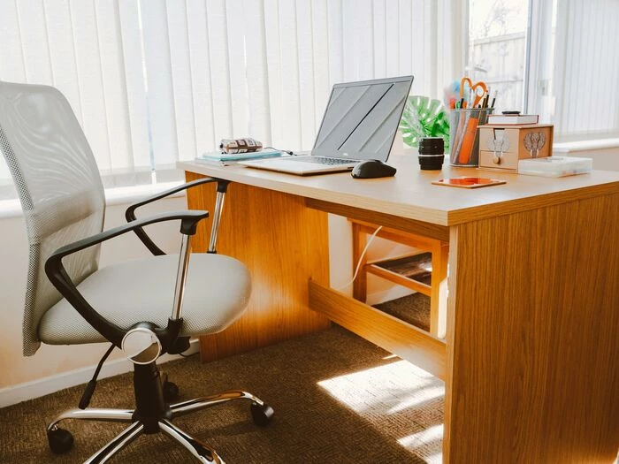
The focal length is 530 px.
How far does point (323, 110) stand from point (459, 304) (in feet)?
5.17

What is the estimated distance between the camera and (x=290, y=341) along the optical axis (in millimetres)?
2273

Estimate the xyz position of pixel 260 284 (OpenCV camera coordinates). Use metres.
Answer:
(-0.20, 0.21, 2.15)

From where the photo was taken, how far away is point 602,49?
11.1ft

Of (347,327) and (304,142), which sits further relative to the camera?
(304,142)

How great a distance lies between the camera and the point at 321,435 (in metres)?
1.59

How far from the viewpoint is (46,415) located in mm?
1765

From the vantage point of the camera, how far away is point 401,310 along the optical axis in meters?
2.60

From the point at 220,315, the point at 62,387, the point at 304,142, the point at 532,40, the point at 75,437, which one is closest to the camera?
the point at 220,315

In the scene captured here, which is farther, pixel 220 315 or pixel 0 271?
pixel 0 271

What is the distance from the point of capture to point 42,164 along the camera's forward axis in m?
1.22

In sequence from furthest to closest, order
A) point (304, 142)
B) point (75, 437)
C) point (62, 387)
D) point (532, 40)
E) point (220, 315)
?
point (532, 40)
point (304, 142)
point (62, 387)
point (75, 437)
point (220, 315)

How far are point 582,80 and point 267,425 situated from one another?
118 inches

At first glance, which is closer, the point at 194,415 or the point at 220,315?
the point at 220,315

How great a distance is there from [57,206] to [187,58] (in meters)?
0.98

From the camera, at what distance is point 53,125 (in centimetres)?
132

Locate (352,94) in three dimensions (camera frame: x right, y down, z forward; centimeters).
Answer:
(14, -46, 175)

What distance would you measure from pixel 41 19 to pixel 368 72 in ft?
4.46

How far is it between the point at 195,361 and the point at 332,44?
1476 millimetres

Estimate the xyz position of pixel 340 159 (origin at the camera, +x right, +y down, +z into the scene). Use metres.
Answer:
(0.10, -0.23, 1.68)

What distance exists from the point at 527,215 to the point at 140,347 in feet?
2.71

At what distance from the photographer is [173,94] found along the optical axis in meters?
2.00

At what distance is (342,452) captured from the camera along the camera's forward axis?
4.96 feet
